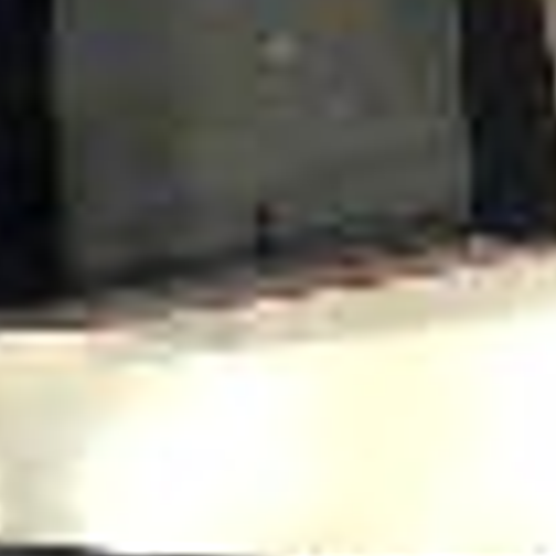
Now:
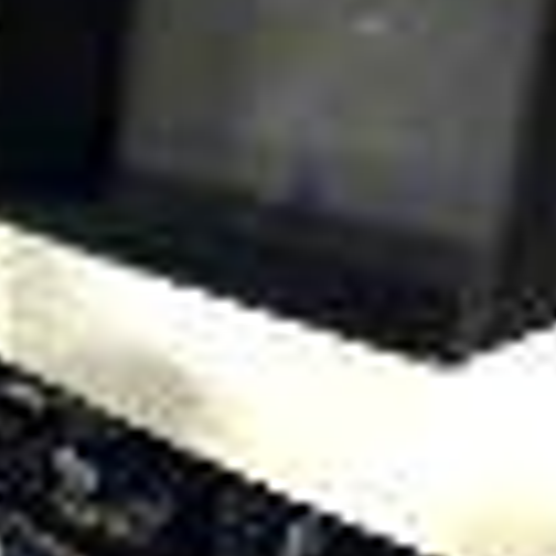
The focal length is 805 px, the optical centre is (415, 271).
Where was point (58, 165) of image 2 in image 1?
[10, 290]
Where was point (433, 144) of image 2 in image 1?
[377, 130]
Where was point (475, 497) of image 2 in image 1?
[536, 481]
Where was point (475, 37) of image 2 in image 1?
[388, 16]
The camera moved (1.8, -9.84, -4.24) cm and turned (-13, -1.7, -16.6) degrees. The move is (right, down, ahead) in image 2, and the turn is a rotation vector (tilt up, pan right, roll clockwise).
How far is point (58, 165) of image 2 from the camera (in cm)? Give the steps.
Same point in image 1: (10, 290)
Lens distortion: too large to triangulate
Estimated depth ~ 52.6 cm
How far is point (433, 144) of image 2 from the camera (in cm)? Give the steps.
Same point in image 1: (377, 130)
Lens distortion: small
With the camera's turn undone = (377, 130) rotated by (13, 1.7, 16.6) degrees = (471, -69)
Parallax in y = -69 - 144 = -213 px
Pixels from centre = -69 - 271 = -340 px
Depth = (focal length * move down - pixels from centre * move ahead) / parallax = (805 * (-9.84) - (-340) * (-4.24)) / (-213) = (-7921.2 - 1441.6) / (-213) = -9362.8 / (-213) = 44.0 cm
